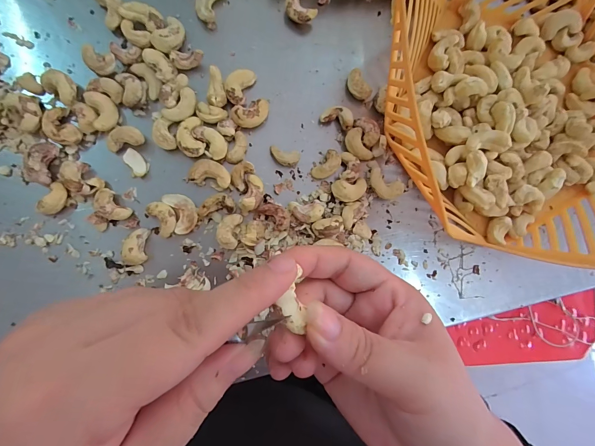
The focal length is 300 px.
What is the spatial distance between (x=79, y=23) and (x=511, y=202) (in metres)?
0.333

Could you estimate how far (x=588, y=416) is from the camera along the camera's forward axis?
1.129m

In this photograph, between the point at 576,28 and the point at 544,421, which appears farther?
the point at 544,421

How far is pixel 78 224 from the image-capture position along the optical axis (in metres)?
0.198

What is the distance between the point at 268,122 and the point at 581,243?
0.788 ft

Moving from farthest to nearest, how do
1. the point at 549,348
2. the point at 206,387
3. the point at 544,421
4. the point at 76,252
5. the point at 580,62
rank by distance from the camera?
the point at 544,421
the point at 549,348
the point at 580,62
the point at 76,252
the point at 206,387

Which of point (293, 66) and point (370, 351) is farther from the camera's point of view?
point (293, 66)

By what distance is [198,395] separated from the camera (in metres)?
0.100

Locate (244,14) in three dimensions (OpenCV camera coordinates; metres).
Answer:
(-0.039, -0.155, 0.222)

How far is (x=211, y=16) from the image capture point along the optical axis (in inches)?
8.38

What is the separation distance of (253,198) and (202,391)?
0.125 meters

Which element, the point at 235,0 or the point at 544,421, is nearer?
the point at 235,0

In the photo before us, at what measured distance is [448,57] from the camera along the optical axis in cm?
22.2

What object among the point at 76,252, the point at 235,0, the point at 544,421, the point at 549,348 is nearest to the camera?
the point at 76,252

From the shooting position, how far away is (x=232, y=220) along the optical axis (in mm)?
205

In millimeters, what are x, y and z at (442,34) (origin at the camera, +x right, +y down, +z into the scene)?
(110, -143, 227)

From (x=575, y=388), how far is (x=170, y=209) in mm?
1637

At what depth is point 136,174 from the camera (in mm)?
199

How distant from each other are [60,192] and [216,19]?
0.528 ft

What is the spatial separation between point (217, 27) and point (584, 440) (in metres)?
1.822

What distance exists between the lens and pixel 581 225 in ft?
0.732

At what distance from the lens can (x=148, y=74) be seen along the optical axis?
0.672 ft

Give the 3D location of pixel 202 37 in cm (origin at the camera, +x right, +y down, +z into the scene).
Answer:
(-6.9, -13.5, 21.7)
